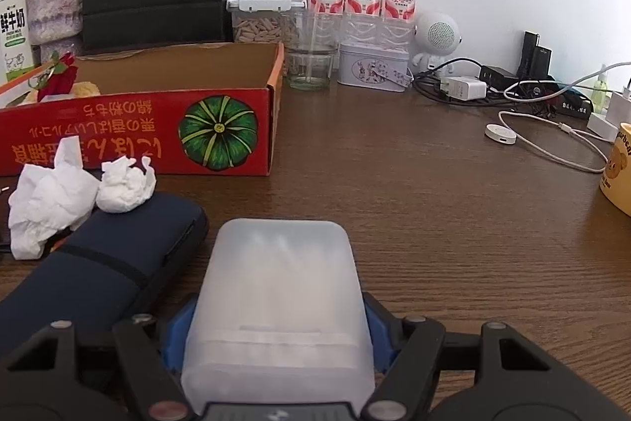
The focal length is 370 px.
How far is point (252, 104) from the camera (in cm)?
25.2
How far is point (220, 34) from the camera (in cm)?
51.8
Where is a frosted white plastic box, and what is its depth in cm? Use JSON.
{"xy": [279, 323], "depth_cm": 10.4}
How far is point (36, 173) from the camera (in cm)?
20.1
